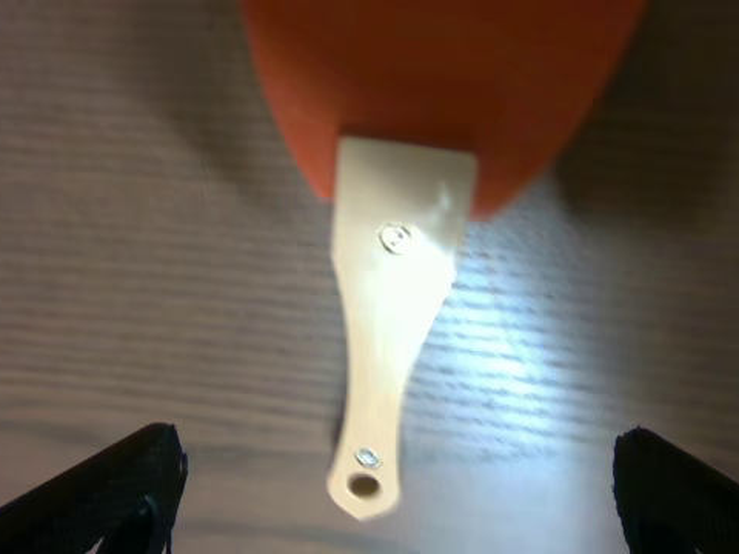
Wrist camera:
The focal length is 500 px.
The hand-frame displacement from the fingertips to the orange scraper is 0.3 inches to the right, 2.3 inches up and 2.2 inches forward.
